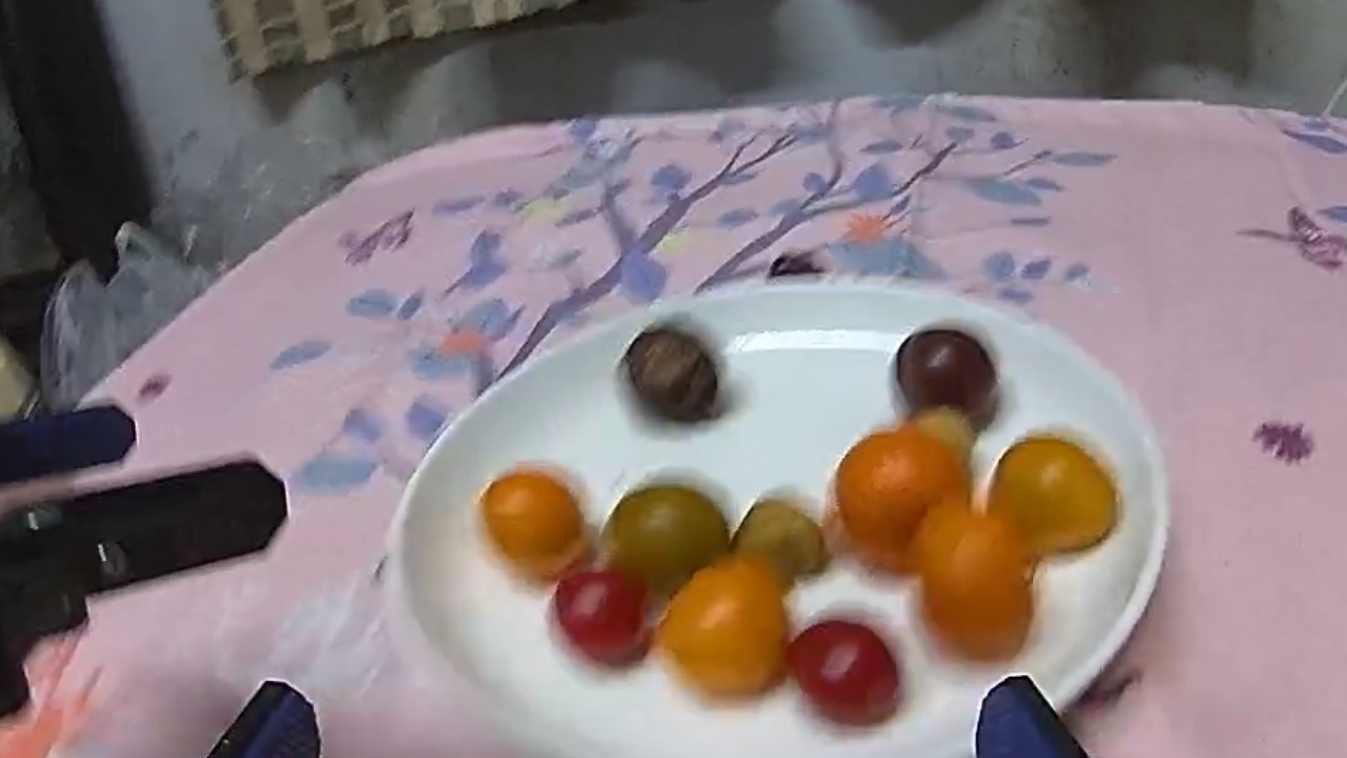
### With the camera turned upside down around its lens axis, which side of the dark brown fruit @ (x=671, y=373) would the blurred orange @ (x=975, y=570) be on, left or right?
left

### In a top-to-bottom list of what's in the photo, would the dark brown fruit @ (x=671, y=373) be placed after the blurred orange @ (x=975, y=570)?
no

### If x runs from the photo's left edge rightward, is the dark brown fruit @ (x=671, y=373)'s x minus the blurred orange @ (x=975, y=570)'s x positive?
no

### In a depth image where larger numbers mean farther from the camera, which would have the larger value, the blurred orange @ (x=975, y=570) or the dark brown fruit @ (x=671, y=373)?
the dark brown fruit

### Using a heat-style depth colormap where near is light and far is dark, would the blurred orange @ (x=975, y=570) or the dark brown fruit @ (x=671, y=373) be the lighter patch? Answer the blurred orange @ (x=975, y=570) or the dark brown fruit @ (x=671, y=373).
the blurred orange

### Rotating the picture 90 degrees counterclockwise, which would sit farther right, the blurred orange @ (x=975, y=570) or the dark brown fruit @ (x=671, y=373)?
the blurred orange

